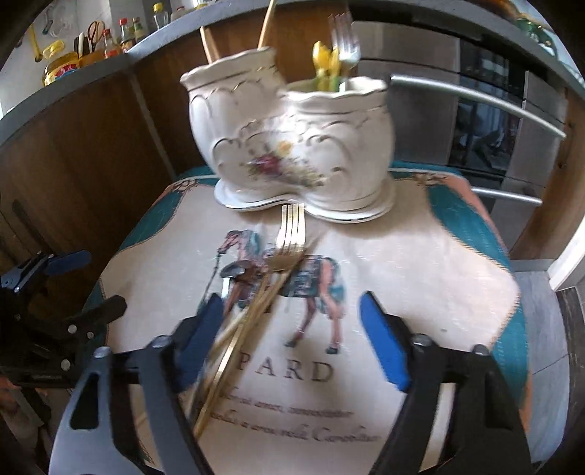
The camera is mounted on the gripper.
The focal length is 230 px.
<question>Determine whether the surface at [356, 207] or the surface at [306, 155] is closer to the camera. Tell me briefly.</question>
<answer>The surface at [306, 155].</answer>
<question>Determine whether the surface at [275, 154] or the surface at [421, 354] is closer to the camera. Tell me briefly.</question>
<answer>The surface at [421, 354].</answer>
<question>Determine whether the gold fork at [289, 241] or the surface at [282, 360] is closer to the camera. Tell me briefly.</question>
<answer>The surface at [282, 360].</answer>
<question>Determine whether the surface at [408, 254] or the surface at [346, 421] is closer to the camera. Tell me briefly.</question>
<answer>The surface at [346, 421].</answer>
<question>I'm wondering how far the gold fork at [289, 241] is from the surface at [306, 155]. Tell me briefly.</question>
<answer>78mm or so.</answer>
